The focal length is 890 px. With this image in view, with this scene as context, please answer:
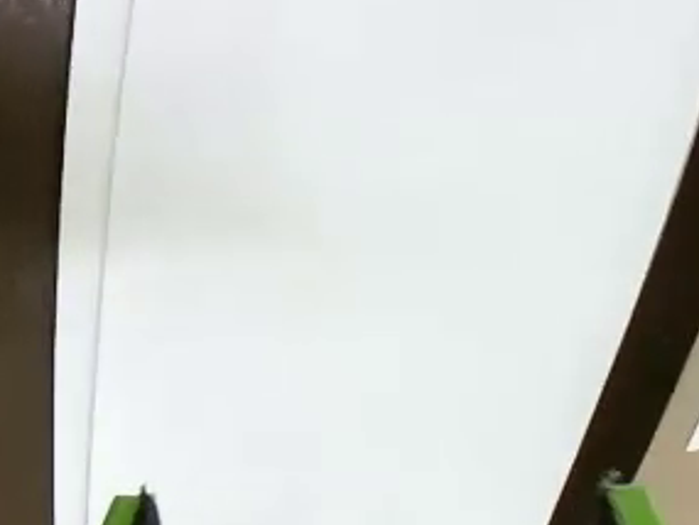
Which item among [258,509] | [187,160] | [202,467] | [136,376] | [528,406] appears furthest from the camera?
[528,406]

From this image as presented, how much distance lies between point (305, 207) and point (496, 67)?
67 millimetres

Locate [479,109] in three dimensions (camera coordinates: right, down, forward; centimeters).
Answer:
(3.7, -4.3, 24.5)

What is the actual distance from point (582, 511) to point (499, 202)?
177 millimetres

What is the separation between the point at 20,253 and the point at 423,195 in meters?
0.112

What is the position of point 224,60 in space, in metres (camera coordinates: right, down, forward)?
(-0.028, -0.046, 0.196)

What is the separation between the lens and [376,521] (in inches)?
12.29

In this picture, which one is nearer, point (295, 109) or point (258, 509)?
point (295, 109)

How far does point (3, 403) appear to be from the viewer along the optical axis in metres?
0.208

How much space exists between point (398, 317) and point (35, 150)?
0.409ft

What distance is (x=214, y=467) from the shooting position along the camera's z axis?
0.839 feet

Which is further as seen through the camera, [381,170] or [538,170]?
[538,170]

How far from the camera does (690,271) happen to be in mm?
320

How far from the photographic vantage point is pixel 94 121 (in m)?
0.187

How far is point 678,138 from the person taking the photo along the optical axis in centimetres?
30.2

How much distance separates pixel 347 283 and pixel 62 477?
0.096m

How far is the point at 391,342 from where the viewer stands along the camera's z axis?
0.888 feet

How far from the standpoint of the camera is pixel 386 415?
28.6cm

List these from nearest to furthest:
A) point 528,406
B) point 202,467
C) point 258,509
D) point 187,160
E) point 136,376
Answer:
point 187,160 → point 136,376 → point 202,467 → point 258,509 → point 528,406

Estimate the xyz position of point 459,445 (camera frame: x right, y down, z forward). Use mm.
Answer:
(40, 67, 317)

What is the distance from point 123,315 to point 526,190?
0.130m

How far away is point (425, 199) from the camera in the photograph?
250mm
